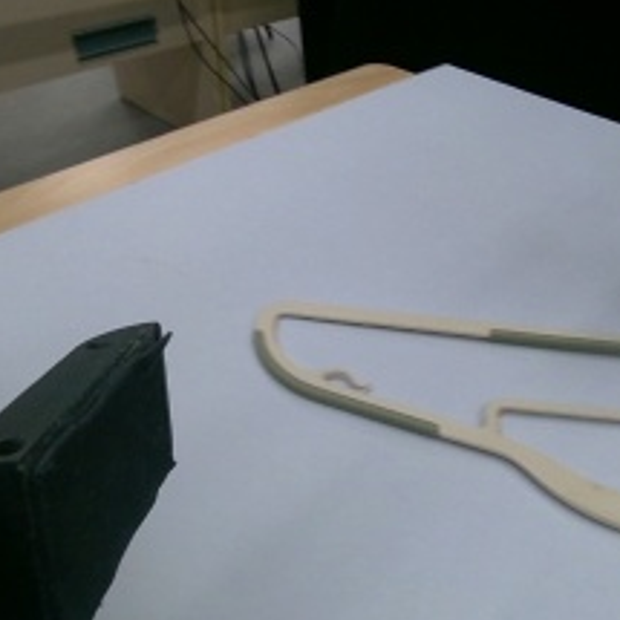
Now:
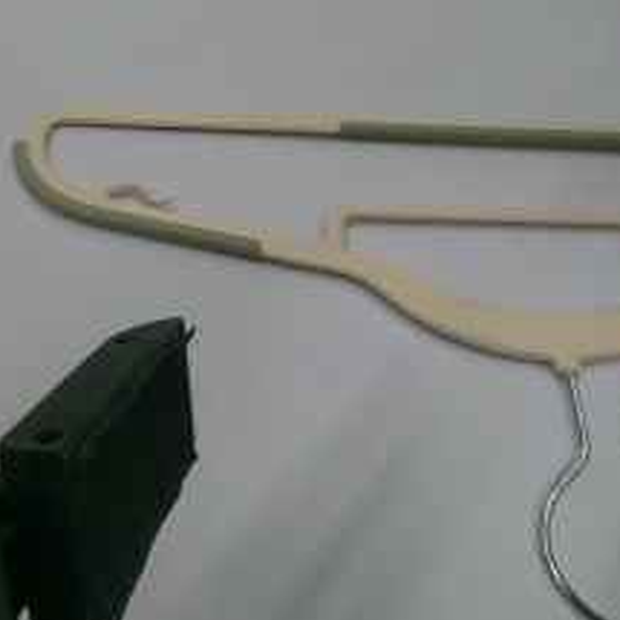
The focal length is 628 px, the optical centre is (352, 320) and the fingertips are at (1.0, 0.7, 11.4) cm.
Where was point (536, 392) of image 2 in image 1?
out of view
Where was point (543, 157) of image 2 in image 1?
out of view
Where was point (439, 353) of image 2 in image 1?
[570, 526]
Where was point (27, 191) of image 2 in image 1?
[265, 370]
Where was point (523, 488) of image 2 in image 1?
out of view
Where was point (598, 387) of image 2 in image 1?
out of view
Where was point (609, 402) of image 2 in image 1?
out of view
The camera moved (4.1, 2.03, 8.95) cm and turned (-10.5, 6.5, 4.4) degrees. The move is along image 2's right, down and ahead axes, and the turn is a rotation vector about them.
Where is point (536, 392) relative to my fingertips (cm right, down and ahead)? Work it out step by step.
Match in image 1: out of view, so can't triangulate
Depth ≈ 19.6 cm
Right of the camera = (x - centre x) · depth / focal length = (536 - 352) · 19.6 / 628 = 5.7 cm
Down from the camera = (y - centre y) · depth / focal length = (392 - 320) · 19.6 / 628 = 2.2 cm
From the fingertips = (right, down, depth) - fingertips = (5.7, 2.2, 19.6) - (1.0, 0.7, 11.4) = (4.7, 1.5, 8.2) cm
Between the fingers? no
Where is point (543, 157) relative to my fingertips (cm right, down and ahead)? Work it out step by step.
Match in image 1: out of view, so can't triangulate
Depth ≈ 27.1 cm
Right of the camera = (x - centre x) · depth / focal length = (543 - 352) · 27.1 / 628 = 8.2 cm
Down from the camera = (y - centre y) · depth / focal length = (157 - 320) · 27.1 / 628 = -7.0 cm
From the fingertips = (right, down, depth) - fingertips = (8.2, -7.0, 27.1) - (1.0, 0.7, 11.4) = (7.2, -7.7, 15.7) cm
Between the fingers? no
